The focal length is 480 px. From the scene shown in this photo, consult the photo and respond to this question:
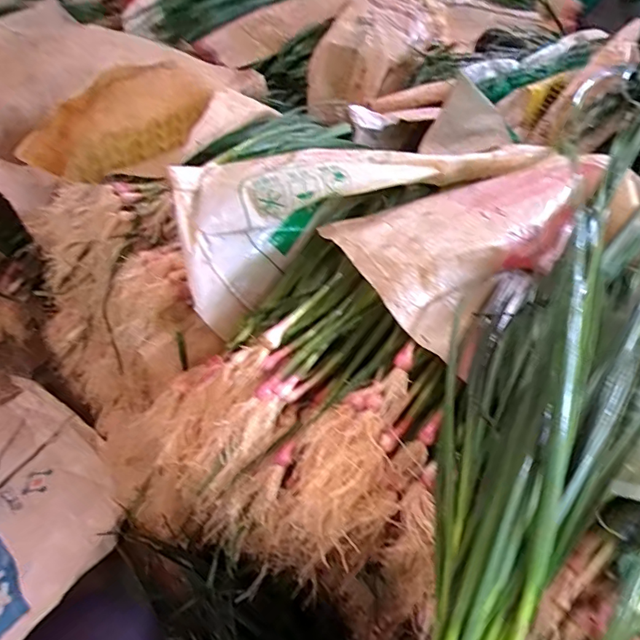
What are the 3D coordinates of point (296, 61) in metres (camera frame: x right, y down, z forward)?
(-0.056, -0.631, 1.163)

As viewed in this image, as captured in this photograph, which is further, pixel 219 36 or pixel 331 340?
pixel 219 36

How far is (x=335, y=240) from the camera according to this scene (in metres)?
0.52

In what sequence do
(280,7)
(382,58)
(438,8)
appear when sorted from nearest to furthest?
(382,58) → (280,7) → (438,8)

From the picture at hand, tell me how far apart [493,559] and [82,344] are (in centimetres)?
54.4

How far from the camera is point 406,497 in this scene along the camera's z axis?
41.7cm

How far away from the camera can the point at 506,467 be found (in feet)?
1.16

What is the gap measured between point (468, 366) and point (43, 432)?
881 millimetres

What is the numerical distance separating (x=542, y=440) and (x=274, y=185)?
35.9cm

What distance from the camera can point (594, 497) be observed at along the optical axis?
0.38 meters

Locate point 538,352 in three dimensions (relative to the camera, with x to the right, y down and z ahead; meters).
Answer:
(0.187, 0.028, 0.412)

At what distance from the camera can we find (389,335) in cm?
48.8

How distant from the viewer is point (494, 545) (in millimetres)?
331

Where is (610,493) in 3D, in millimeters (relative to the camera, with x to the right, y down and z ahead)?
(227, 136, 378)

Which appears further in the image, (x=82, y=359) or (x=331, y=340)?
(x=82, y=359)

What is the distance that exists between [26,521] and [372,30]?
124.6cm

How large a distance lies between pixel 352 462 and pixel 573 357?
19.6 cm

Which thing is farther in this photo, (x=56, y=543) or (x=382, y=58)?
(x=382, y=58)

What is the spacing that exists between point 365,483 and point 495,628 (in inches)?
5.41

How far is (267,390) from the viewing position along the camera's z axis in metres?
0.44

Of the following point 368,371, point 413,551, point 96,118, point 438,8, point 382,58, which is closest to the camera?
point 413,551

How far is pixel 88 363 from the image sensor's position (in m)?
0.64

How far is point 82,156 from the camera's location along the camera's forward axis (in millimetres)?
721
